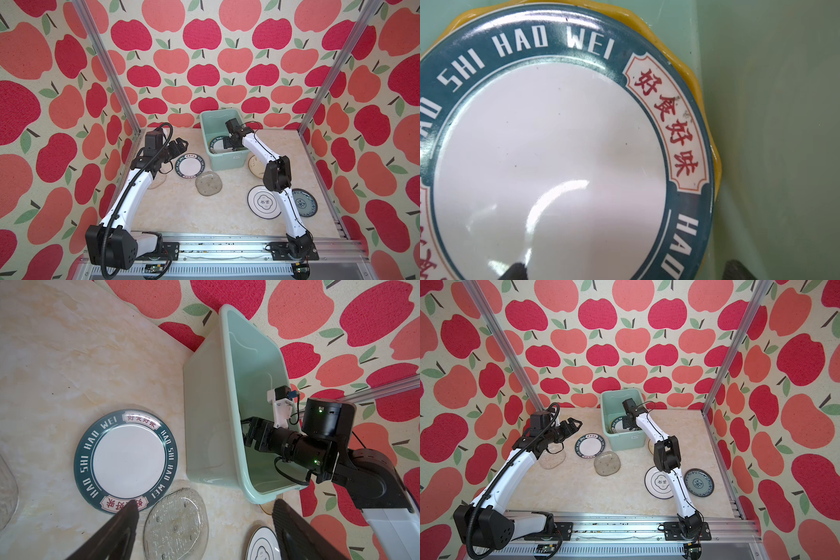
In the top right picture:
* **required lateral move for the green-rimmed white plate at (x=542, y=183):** left
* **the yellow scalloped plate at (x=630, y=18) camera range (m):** 0.150
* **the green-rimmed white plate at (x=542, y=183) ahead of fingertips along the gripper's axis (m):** 0.061
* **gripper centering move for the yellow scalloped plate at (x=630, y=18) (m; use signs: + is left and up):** -0.005, +0.073
